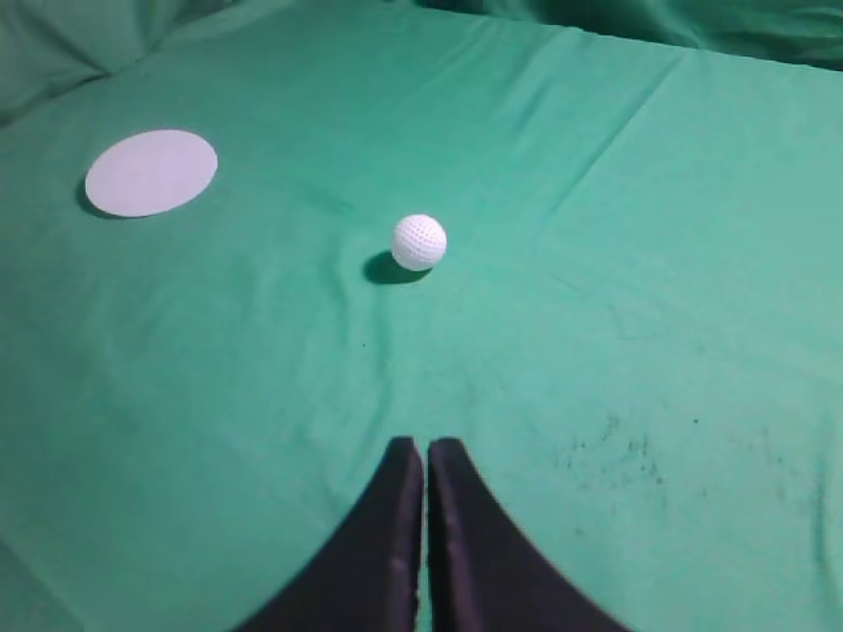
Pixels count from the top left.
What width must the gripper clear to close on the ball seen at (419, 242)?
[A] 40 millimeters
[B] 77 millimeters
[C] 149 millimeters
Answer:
[A] 40 millimeters
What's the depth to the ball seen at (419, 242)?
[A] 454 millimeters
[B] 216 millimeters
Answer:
[A] 454 millimeters
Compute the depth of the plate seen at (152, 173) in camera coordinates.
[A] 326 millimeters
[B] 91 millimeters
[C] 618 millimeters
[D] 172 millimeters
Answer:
[C] 618 millimeters
